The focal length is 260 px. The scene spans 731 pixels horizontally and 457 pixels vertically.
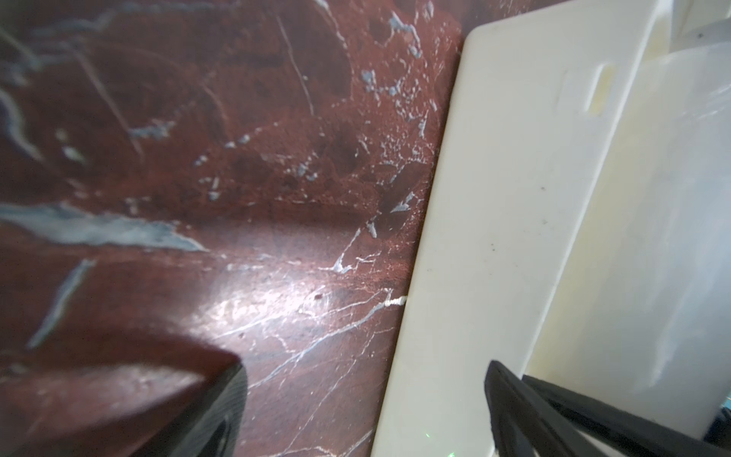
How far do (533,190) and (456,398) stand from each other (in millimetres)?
104

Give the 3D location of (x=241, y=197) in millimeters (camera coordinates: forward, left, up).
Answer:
(79, 38, 9)

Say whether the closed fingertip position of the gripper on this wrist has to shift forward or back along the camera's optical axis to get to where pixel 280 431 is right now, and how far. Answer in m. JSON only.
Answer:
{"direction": "forward", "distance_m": 0.025}

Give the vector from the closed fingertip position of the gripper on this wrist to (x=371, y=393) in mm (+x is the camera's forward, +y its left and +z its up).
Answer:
(68, -4, -48)

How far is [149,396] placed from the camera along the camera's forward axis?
78 mm

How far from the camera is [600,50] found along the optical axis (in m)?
0.09

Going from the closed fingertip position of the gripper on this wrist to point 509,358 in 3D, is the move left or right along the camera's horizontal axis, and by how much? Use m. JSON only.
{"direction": "right", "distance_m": 0.064}

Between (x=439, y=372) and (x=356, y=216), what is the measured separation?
94 millimetres

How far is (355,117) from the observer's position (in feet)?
0.32

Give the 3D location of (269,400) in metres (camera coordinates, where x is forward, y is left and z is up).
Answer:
(0.109, 0.041, -0.069)

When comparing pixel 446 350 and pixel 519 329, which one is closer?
pixel 519 329

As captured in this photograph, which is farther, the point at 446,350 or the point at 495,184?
the point at 446,350

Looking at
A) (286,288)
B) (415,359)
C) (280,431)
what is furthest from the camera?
(415,359)

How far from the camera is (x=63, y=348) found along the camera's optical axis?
0.06 m

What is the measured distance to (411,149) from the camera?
12.1 centimetres

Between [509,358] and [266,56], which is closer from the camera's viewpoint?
[266,56]

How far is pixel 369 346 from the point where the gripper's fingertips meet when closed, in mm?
53

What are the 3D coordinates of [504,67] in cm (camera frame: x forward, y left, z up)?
(10.7, -5.8, 6.3)

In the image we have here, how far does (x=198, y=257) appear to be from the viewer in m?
0.08

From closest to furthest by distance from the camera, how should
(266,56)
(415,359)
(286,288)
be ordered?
(266,56), (286,288), (415,359)

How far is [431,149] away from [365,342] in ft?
0.34

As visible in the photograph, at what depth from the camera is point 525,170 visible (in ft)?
0.34

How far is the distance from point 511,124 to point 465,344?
97 mm

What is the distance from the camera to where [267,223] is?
8.6 cm

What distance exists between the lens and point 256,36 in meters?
0.07

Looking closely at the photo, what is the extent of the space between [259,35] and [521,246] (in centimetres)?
11.6
